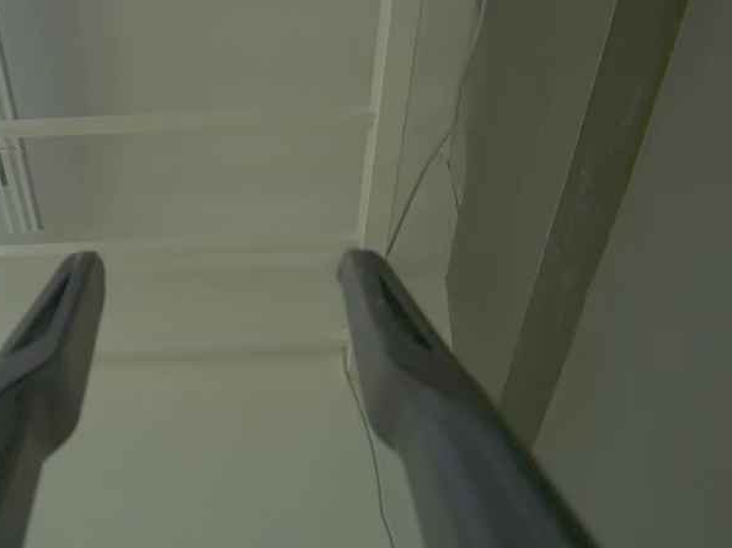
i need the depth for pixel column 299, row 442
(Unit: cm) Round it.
Along the camera's viewing axis, pixel column 299, row 442 is 102 cm out.

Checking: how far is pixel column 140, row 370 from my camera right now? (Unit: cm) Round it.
Pixel column 140, row 370 appears at a camera distance of 97 cm.

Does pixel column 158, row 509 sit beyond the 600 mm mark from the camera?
Yep.

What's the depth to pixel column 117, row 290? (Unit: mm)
Pixel column 117, row 290 is at a depth of 983 mm.

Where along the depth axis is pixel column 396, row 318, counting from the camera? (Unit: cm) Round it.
Pixel column 396, row 318 appears at a camera distance of 10 cm.

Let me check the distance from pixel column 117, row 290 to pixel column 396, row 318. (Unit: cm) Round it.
The direct distance between pixel column 117, row 290 and pixel column 396, row 318 works out to 98 cm.

